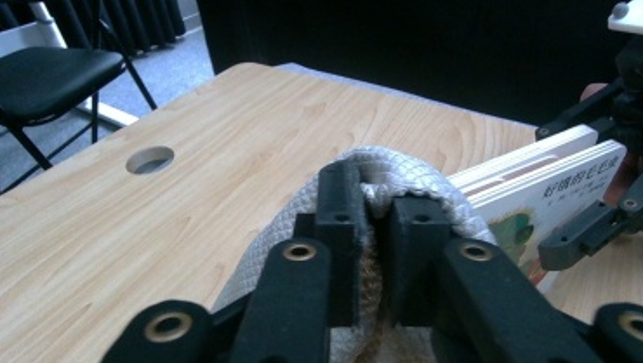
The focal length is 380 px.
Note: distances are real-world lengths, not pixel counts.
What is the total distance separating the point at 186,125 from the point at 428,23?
0.906 meters

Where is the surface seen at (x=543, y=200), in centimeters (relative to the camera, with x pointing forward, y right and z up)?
(17.7, 10.6, -0.9)

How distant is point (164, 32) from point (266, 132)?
7.136 feet

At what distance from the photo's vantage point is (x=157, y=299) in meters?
0.272

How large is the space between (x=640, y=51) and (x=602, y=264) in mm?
160

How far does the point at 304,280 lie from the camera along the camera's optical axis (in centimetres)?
6.3

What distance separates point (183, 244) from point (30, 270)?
0.118m

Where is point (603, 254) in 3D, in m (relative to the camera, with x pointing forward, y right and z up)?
(0.280, 0.215, -0.056)

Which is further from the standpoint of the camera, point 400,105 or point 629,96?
point 400,105

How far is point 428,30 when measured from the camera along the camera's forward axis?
112.0 cm

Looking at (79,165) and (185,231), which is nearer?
(185,231)

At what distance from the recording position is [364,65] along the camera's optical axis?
1.332 meters

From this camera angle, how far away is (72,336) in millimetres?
255

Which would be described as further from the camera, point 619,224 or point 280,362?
point 619,224

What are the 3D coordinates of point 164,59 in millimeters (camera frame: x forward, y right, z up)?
(2130, -882, 683)

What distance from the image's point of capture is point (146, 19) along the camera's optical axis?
2.154 m

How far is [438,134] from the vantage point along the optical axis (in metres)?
0.412

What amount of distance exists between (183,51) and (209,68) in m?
0.333

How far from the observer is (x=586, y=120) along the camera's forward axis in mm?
231

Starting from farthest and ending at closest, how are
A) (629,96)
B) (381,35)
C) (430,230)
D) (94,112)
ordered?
1. (94,112)
2. (381,35)
3. (629,96)
4. (430,230)

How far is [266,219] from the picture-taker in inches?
12.88

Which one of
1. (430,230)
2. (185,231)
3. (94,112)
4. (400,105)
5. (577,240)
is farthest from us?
(94,112)

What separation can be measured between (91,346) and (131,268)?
0.204 feet
